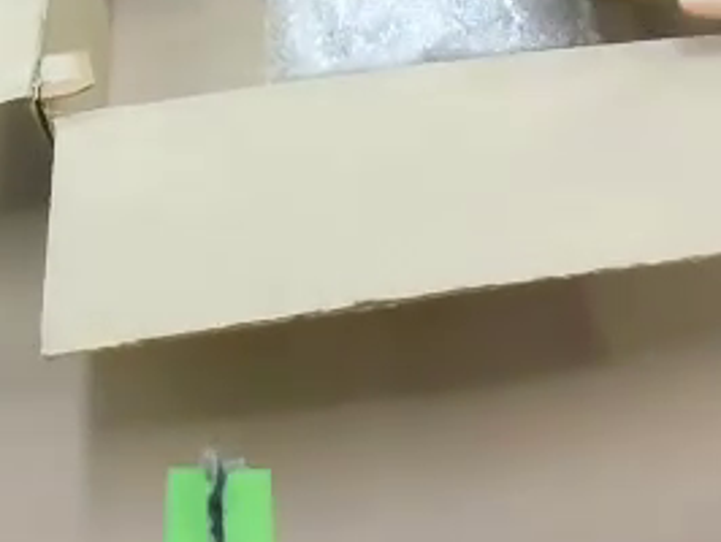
What depth would a depth sensor at the camera report for pixel (489, 402) (cm)? A rough figure will do.
around 43 centimeters

What depth would a depth sensor at the camera report for pixel (31, 391) (cm)? A rough figure will do.
around 43 centimeters

What depth would a depth sensor at the camera report for pixel (424, 104) (cm)? A rough figure will do.
around 40 centimeters

What depth would a depth sensor at the camera report for pixel (619, 199) (cm)? A rough figure will do.
around 37 centimeters

What depth would a depth sensor at the camera report for pixel (394, 79) (cm)? A rough figure will do.
around 41 centimeters

What depth would a depth sensor at the camera report for pixel (459, 120) (cm)? A rough figure will do.
around 40 centimeters

Estimate the camera's range to pixel (242, 313). Answer in cm. A rough figure will do.
around 34 centimeters

